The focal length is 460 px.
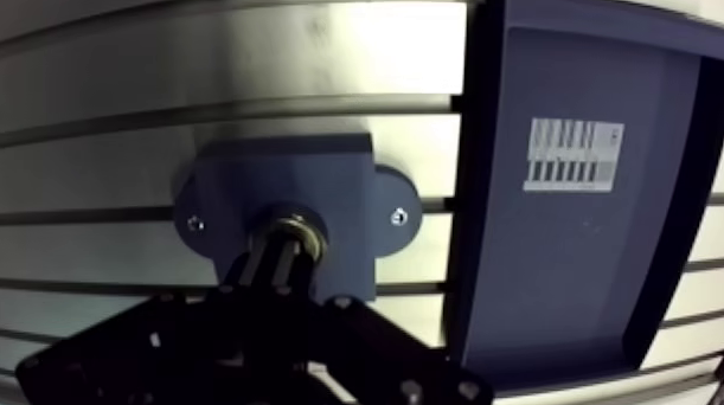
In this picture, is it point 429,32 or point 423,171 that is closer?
point 429,32

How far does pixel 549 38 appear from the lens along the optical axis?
0.572 feet

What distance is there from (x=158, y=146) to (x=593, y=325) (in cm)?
26.5

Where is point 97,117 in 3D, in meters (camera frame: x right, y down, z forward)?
(-0.128, -0.042, 0.192)

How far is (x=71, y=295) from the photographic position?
0.241 metres

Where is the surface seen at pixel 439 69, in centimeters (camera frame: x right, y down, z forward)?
(3.3, -5.7, 18.6)

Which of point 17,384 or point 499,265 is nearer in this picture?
point 499,265

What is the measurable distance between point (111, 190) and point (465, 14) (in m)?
0.189

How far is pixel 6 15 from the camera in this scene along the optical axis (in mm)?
163

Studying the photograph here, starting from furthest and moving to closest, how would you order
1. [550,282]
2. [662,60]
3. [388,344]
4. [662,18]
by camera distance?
[550,282]
[662,60]
[662,18]
[388,344]

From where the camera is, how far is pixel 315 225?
18.4 centimetres

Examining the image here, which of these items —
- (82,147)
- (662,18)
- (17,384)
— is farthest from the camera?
(17,384)

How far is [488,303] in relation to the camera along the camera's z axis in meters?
0.237

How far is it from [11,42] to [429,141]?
0.224 m

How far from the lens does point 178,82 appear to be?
7.34 inches

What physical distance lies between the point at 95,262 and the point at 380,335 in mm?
197

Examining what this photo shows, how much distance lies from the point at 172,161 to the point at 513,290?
18.8 centimetres

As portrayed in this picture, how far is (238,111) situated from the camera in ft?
0.653

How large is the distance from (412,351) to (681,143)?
19.0 cm

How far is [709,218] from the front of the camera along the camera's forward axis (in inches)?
8.77

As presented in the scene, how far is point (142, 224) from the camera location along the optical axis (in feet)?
0.719

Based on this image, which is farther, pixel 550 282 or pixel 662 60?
pixel 550 282

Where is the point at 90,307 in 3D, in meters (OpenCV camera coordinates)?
(-0.172, 0.066, 0.246)
